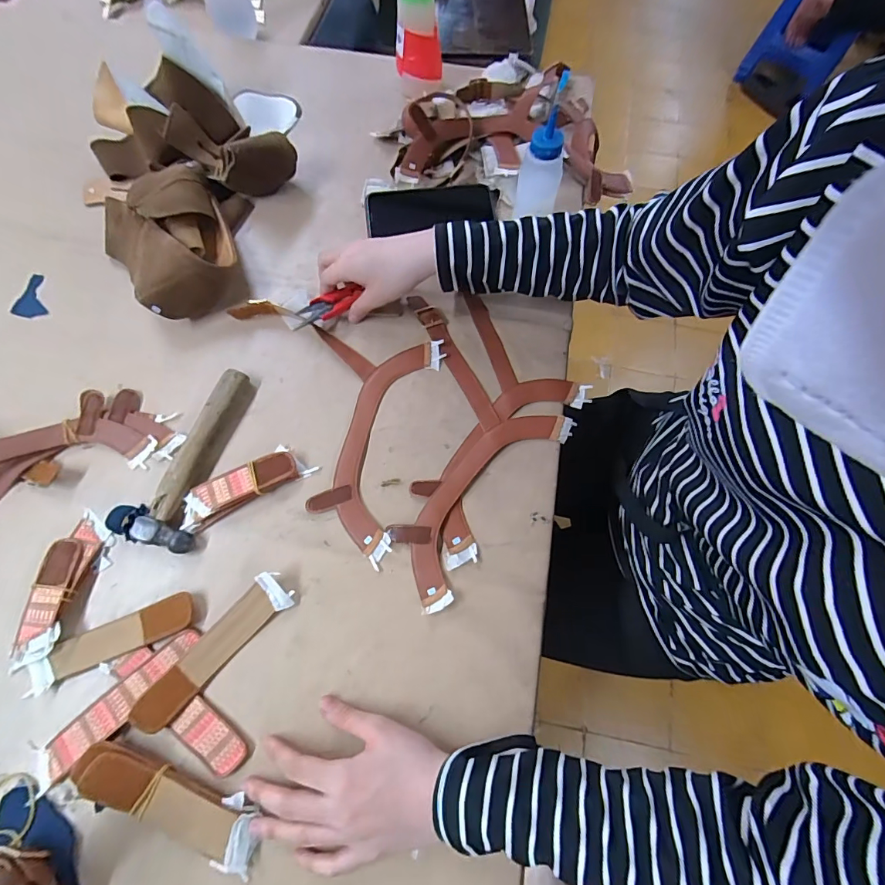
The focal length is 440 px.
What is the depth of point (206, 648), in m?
0.377
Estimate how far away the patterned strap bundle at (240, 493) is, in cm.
43.5
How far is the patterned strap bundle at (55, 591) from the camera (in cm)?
39.9
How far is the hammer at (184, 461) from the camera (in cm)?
44.3
